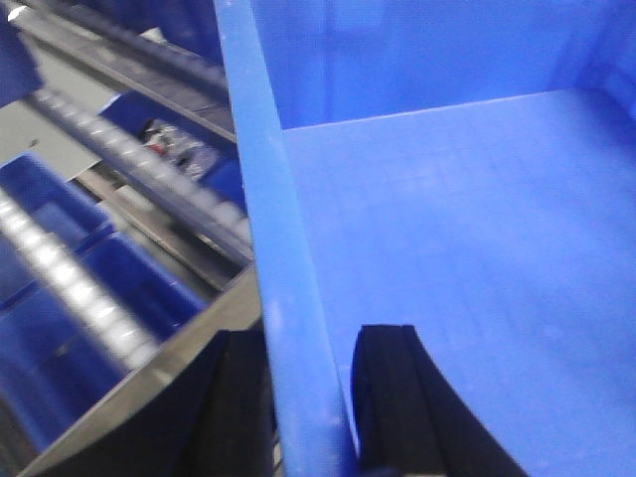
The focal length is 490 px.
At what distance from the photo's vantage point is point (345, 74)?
0.361m

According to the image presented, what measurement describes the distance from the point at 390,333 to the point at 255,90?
0.121 m

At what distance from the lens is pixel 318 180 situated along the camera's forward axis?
1.145 feet

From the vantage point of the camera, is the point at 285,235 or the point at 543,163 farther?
the point at 543,163

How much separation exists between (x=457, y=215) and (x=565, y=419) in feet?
0.425

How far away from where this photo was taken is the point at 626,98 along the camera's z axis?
38.0 centimetres

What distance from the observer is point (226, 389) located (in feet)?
0.300

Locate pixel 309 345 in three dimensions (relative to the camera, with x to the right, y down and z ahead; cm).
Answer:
(0.1, 2.6, 9.8)

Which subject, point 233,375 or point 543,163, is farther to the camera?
point 543,163

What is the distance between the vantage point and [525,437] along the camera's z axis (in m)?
0.250

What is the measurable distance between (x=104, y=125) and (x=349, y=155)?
0.466 m

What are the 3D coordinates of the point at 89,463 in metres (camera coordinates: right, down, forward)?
(-0.030, 0.034, 0.068)

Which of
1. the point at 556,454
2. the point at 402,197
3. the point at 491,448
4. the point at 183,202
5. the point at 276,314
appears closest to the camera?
the point at 491,448

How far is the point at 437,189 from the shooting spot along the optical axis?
342mm

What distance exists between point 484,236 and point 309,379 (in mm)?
228

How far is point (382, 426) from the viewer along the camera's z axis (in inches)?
3.15

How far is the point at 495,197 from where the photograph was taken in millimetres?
334
